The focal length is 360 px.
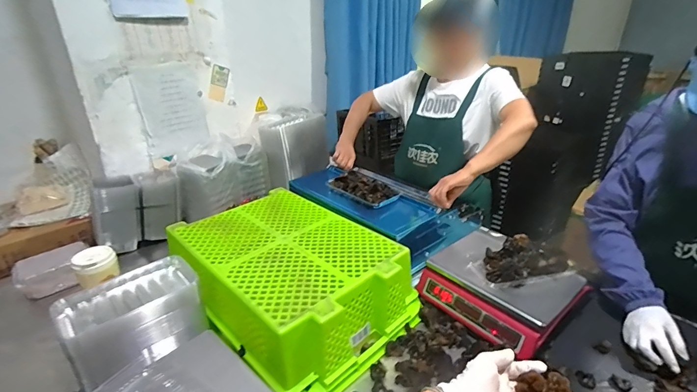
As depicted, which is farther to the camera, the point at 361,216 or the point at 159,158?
the point at 159,158

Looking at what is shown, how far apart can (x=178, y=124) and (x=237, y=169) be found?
0.252 meters

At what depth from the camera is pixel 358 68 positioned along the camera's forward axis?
216.9 centimetres

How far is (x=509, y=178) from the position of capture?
2278 mm

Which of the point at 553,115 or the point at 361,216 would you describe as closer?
the point at 361,216

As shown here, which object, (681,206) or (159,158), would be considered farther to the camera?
(159,158)

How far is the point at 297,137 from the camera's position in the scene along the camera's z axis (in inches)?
48.85

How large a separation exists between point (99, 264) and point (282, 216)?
435mm

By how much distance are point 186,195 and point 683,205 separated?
1275 mm

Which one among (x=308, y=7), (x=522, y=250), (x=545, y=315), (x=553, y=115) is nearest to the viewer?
(x=545, y=315)

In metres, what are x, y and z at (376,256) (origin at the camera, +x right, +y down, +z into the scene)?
(0.063, 0.135, 0.815)

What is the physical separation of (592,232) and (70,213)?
5.138ft

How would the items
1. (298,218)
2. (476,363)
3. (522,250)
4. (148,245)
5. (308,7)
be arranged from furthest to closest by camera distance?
1. (308,7)
2. (148,245)
3. (298,218)
4. (522,250)
5. (476,363)

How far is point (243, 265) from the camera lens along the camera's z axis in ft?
2.572

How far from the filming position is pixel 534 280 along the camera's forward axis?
2.648 feet

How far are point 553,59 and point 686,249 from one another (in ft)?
6.878

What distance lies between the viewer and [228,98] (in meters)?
1.313

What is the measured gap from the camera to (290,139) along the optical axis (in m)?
1.233

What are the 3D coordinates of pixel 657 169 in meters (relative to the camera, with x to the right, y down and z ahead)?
(0.684, -0.059, 0.801)

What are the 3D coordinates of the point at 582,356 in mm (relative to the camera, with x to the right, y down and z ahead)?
(484, 333, 750)

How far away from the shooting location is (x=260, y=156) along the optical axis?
4.092 feet

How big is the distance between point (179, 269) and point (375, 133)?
105.7 cm

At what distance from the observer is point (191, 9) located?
1215mm
